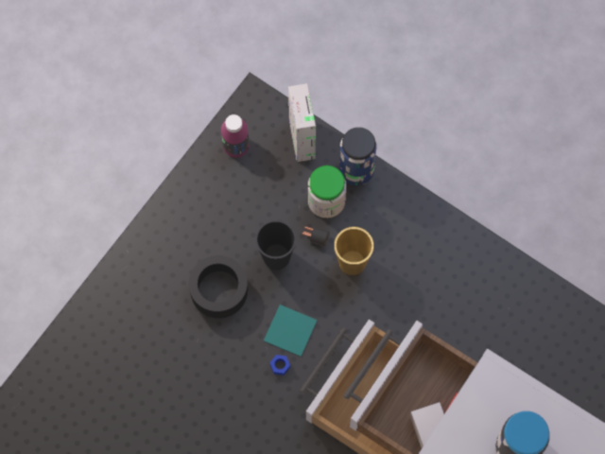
<question>Is the charger at (318,235) more remote from the camera than the jar at (523,434)?</question>
<answer>yes</answer>
<question>Distance between the charger at (318,235) and the cup at (275,243) please</question>
<answer>0.08 m</answer>
<question>Next, the distance between the box at (302,122) and the jar at (523,434).</question>
<answer>0.75 m</answer>
